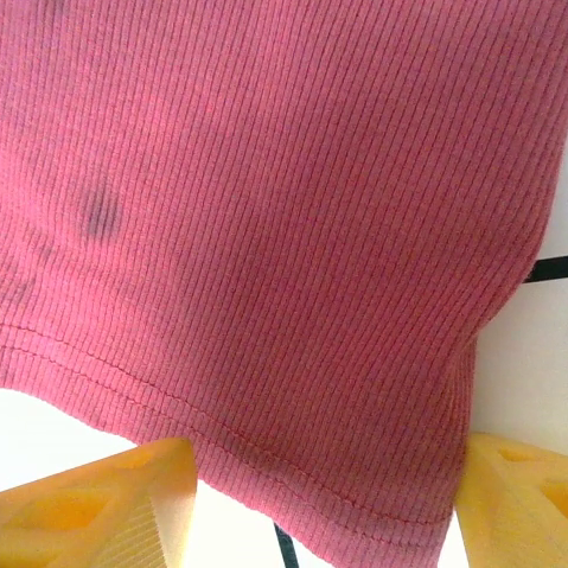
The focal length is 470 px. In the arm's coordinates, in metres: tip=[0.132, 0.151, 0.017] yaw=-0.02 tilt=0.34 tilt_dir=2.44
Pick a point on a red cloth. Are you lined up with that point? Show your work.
Red cloth: pixel (236, 224)
Going straight down, the gripper lands at: (323, 458)
Gap right in the image: about -0.018 m
Gap up in the image: about 0.047 m
Image right, in the arm's axes = (cos(yaw), sin(yaw)) = (cos(-0.02), sin(-0.02)) = (1.000, -0.020)
Image up, in the arm's axes = (-sin(yaw), cos(yaw)) = (0.020, 1.000)
Move = gap right * image right + gap up * image up = -0.018 * (1.000, -0.020) + 0.047 * (0.020, 1.000) = (-0.017, 0.047) m
Target = tip + move = (0.132, 0.151) + (-0.017, 0.047) = (0.115, 0.198) m
Distance to move = sqrt((-0.017)^2 + 0.047^2) = 0.050 m
Lined up (within 0.02 m)? 0.050 >= 0.02, so no
